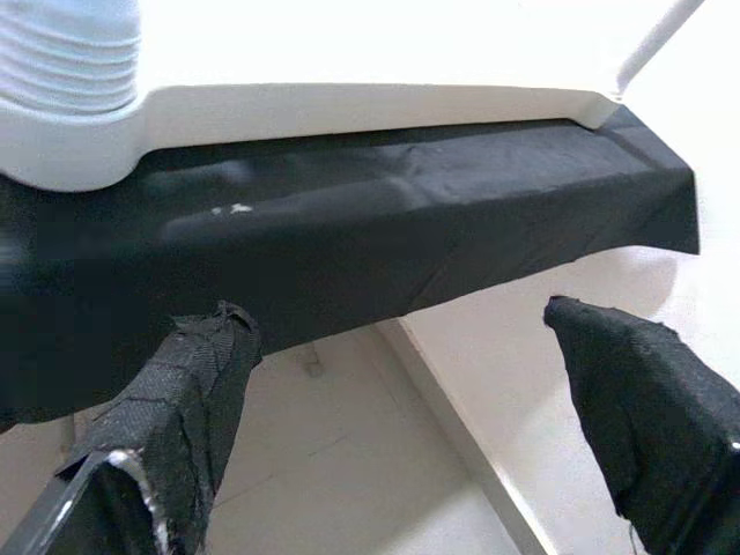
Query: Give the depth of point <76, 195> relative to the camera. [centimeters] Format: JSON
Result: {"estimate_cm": 17.9}
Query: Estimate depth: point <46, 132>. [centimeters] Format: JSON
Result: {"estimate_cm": 14.9}
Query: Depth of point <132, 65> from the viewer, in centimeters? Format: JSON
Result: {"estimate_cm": 15.6}
